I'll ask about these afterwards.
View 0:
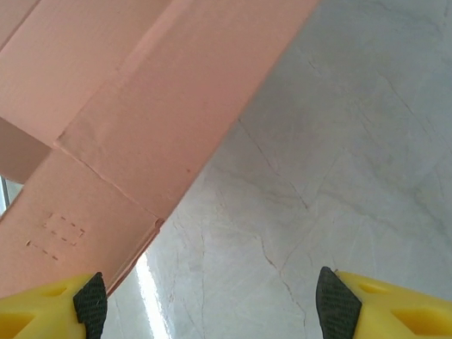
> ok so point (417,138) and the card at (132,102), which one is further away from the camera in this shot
point (417,138)
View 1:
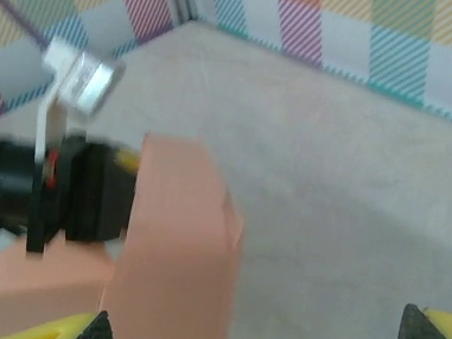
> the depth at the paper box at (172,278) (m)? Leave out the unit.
0.148
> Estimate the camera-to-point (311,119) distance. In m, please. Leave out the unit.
0.598
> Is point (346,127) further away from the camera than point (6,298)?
Yes
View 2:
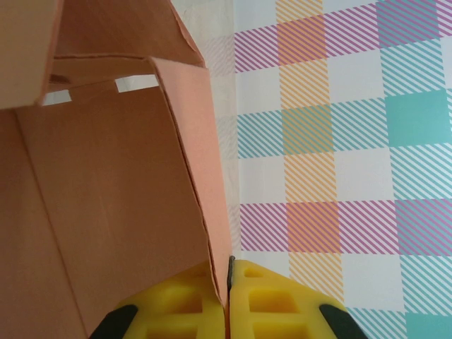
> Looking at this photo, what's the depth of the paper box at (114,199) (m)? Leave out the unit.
0.136
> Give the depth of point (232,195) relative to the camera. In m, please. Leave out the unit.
0.458
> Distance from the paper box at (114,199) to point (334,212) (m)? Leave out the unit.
0.424
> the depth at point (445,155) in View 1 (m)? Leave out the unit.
0.511
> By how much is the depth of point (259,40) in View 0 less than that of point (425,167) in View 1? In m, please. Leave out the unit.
0.395
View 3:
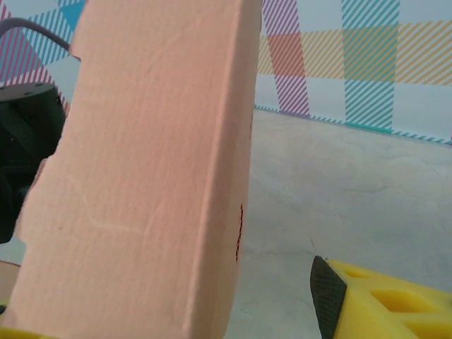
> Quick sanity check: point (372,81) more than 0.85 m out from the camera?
No
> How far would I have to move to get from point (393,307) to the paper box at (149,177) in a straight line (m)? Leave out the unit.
0.069
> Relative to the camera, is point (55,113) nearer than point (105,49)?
No
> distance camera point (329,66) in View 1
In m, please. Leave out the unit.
0.700
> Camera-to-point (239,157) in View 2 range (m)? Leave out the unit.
0.538
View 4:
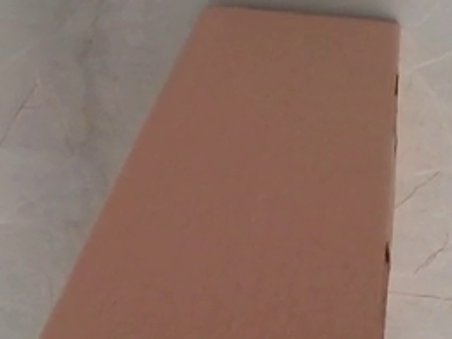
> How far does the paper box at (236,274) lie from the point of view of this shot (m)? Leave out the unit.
0.085
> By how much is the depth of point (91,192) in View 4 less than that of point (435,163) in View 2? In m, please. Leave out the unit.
0.244
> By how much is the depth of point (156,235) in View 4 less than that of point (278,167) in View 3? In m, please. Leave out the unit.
0.391
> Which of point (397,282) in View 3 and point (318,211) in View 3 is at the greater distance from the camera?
point (318,211) in View 3
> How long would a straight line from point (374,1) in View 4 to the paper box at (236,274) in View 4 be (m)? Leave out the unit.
0.077
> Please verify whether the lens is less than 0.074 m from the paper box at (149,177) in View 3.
Yes
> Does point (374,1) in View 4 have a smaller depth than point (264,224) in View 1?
Yes
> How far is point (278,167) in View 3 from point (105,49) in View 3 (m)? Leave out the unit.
0.439
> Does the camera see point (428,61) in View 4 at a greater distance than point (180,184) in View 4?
Yes
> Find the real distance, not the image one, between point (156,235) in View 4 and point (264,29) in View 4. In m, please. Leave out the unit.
0.060
